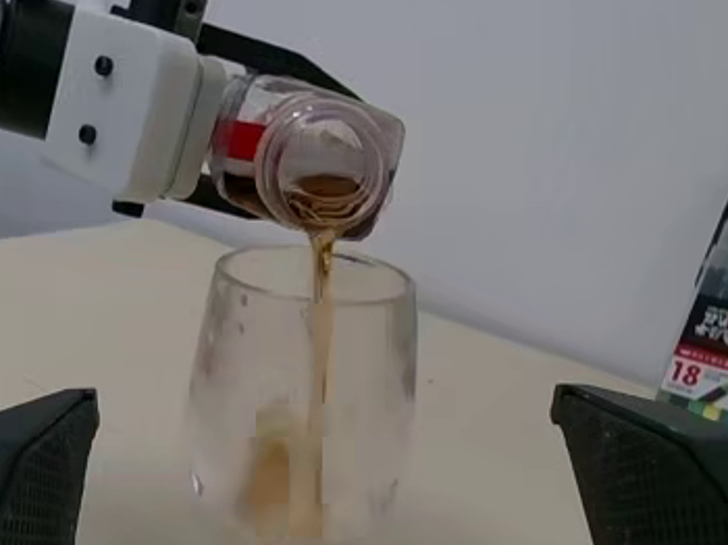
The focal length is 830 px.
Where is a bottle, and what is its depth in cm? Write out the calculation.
Location: (304, 154)
Edge pixels: (216, 128), (389, 186)
Apparent size = sqrt((389 - 216)^2 + (186 - 128)^2) = 182 px
True size ≈ 5.3 cm
Depth = focal length * true size / apparent size = 830 * 5.3 / 182 = 24.2 cm
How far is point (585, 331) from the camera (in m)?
0.670
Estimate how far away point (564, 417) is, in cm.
10.4
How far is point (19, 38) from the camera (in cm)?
25.5
